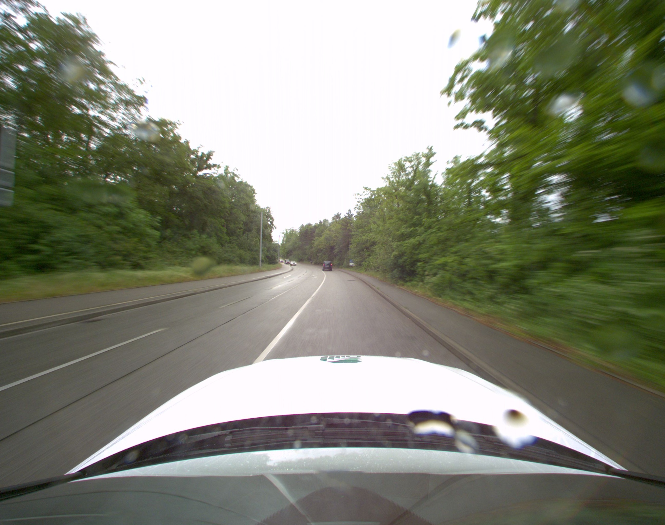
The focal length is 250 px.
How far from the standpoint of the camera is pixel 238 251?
104 feet

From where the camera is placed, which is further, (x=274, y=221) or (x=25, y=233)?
(x=274, y=221)

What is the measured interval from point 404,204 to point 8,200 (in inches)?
740

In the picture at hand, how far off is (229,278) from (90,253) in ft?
31.6

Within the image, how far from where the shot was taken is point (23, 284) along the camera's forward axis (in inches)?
330

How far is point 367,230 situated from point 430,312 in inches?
1210

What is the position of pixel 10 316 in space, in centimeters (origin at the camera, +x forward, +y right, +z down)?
(625, -821, 138)

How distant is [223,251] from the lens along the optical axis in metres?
27.9

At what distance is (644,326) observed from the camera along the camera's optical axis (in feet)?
10.8

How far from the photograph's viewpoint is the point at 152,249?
57.7ft

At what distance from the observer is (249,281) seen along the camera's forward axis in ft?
64.6

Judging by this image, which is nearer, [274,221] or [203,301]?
[203,301]

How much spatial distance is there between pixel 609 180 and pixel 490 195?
29.3 feet

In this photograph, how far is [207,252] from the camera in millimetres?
24781

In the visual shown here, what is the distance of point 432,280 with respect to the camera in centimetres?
965

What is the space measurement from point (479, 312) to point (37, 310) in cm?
1211

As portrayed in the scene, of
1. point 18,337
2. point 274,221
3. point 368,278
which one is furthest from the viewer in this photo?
point 274,221

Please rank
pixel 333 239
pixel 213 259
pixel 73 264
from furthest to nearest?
pixel 333 239, pixel 213 259, pixel 73 264

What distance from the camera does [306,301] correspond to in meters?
9.79

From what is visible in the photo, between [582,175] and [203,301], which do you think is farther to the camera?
[203,301]

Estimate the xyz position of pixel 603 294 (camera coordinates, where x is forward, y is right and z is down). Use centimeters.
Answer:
(437, 467, 58)

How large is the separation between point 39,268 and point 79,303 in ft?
15.3

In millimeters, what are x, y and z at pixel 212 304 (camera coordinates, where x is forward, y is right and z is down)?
(9311, -4673, 1621)
